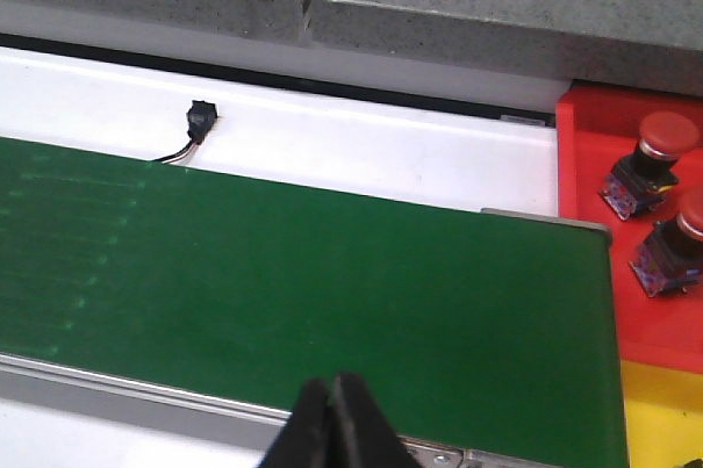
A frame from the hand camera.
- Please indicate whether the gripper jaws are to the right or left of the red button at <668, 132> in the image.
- Left.
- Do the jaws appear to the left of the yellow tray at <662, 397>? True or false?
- True.
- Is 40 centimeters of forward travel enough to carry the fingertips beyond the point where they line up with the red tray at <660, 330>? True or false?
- True.
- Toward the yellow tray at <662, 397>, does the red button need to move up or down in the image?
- Down.
